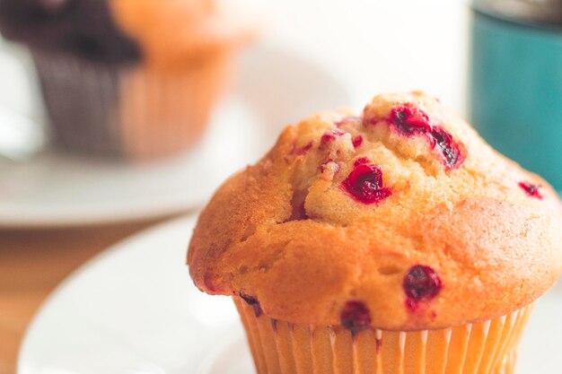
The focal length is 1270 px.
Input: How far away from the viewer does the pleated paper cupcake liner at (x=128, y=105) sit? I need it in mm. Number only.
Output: 417
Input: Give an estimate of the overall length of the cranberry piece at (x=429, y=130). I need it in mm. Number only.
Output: 19
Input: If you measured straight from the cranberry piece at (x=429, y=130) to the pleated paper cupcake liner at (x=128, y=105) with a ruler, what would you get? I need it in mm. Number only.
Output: 164
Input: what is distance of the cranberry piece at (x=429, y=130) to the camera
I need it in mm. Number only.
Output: 276
